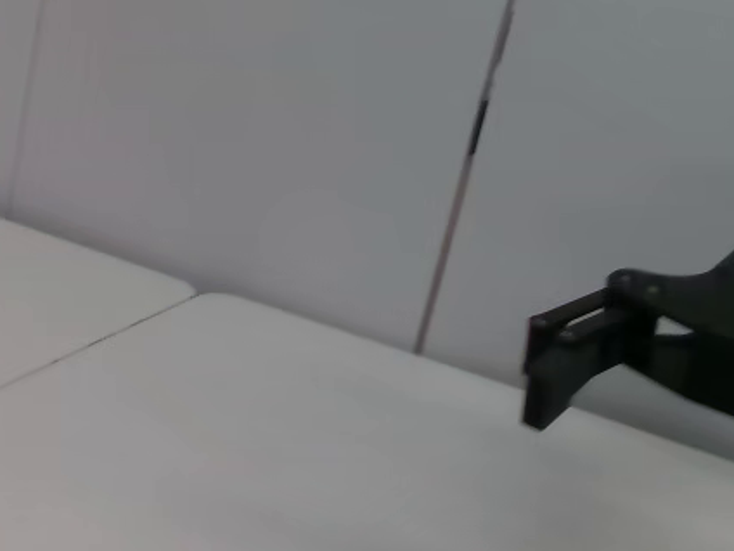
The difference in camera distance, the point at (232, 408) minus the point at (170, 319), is -0.123 m.
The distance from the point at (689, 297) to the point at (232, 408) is 0.339 m.
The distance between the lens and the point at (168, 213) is 0.889 m.
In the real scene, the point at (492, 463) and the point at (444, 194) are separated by 0.230 m, point to point.
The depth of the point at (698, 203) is 0.766 m.
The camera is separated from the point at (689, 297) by 0.397 m.
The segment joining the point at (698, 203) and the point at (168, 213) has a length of 0.423 m.
